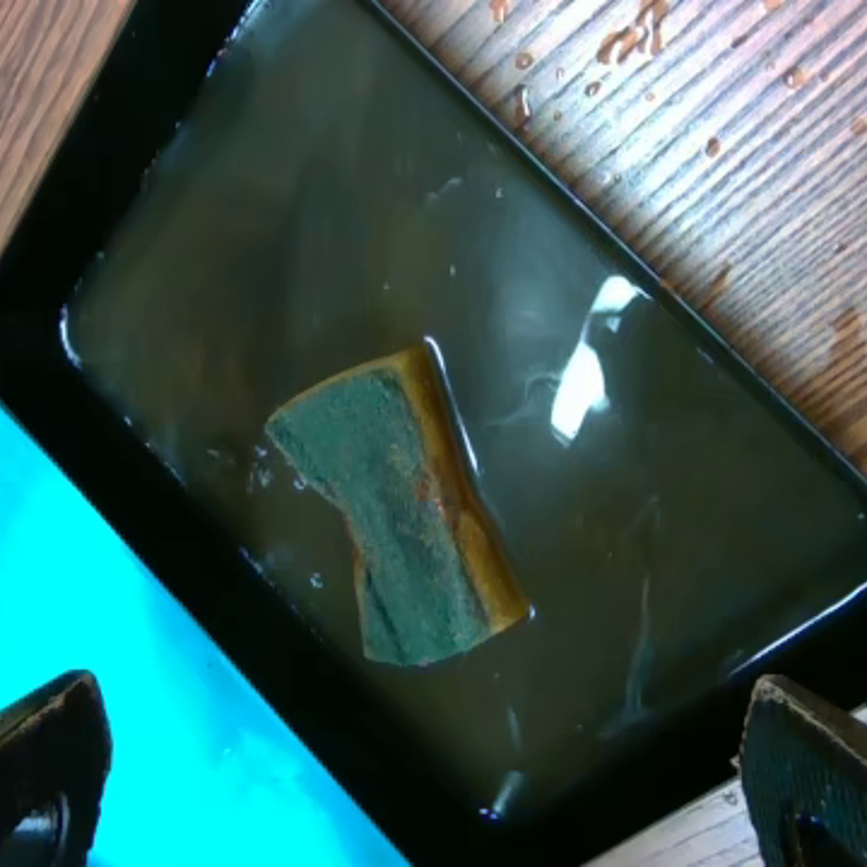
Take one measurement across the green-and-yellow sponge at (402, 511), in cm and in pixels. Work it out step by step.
Physical span ~ 9.5 cm
Opposite edges: (342, 374), (464, 652)
Span in the image = sqrt((464 - 342)**2 + (652 - 374)**2) = 304 px
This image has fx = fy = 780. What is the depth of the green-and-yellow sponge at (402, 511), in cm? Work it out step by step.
Depth = focal length * physical span / span in the image = 780 * 9.5 / 304 = 24.4 cm
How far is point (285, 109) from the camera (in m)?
0.250
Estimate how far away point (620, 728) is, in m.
0.255
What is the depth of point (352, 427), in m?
0.241
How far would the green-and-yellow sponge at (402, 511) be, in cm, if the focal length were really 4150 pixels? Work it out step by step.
Depth = focal length * physical span / span in the image = 4150 * 9.5 / 304 = 129.7 cm
